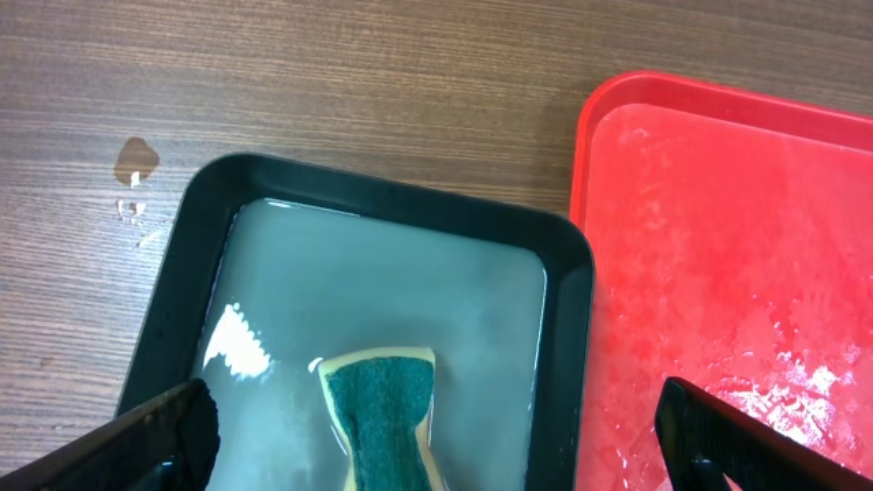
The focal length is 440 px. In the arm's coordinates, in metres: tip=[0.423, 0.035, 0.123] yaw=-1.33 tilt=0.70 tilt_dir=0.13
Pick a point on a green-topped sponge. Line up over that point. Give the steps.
Green-topped sponge: pixel (385, 415)
Spot straight below the gripper: (413, 377)
Gap right in the picture: about -0.012 m
Gap up in the picture: about -0.016 m
Picture right, in the arm's axes = (cos(yaw), sin(yaw)) = (cos(-1.33), sin(-1.33)) = (0.238, -0.971)
Picture up, in the arm's axes = (-sin(yaw), cos(yaw)) = (0.971, 0.238)
Move = gap right * picture right + gap up * picture up = -0.012 * (0.238, -0.971) + (-0.016) * (0.971, 0.238) = (-0.018, 0.008) m
Goal = tip + move = (0.423, 0.035) + (-0.018, 0.008) = (0.405, 0.043) m
Distance to move = sqrt((-0.018)^2 + 0.008^2) = 0.01970 m
Lined up before moving (within 0.02 m)? 0.01970 < 0.02, so yes
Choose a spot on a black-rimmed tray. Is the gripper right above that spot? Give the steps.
Black-rimmed tray: pixel (370, 220)
Spot straight below the gripper: (413, 377)
Gap right in the picture: about -0.025 m
Gap up in the picture: about 0.080 m
Picture right, in the arm's axes = (cos(yaw), sin(yaw)) = (cos(-1.33), sin(-1.33)) = (0.238, -0.971)
Picture up, in the arm's axes = (-sin(yaw), cos(yaw)) = (0.971, 0.238)
Move = gap right * picture right + gap up * picture up = -0.025 * (0.238, -0.971) + 0.080 * (0.971, 0.238) = (0.072, 0.043) m
Goal = tip + move = (0.423, 0.035) + (0.072, 0.043) = (0.495, 0.078) m
Distance to move = sqrt(0.072^2 + 0.043^2) = 0.084 m
Lined up (within 0.02 m)? 0.084 >= 0.02, so no
